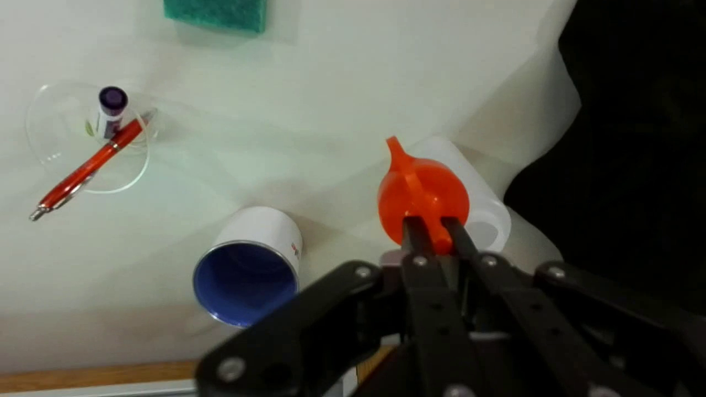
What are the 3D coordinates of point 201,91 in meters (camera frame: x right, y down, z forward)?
(-0.149, -0.104, 0.388)

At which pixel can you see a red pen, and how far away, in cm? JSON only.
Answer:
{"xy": [94, 163], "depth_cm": 34.7}

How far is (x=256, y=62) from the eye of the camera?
14.95 inches

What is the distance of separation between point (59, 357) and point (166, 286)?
185 mm

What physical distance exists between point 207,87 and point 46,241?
257mm

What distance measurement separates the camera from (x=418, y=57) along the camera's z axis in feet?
1.260

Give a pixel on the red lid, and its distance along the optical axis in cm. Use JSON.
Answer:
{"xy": [394, 199], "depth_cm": 19.1}

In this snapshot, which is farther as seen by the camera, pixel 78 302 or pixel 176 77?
pixel 78 302

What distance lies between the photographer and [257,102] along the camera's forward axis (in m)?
0.394

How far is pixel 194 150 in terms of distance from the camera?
0.411 m

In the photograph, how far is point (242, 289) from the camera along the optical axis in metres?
0.433

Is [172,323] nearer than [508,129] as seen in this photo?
No

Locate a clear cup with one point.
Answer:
(111, 191)

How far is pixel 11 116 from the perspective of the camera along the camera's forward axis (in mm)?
391

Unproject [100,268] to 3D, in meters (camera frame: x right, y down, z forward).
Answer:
(-0.292, 0.079, 0.462)

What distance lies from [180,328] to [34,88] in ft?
0.991

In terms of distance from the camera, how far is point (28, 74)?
1.237ft

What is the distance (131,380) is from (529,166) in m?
0.474

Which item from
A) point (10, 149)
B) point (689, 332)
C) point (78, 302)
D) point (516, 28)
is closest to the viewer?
point (689, 332)

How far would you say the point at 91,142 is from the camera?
0.403 m
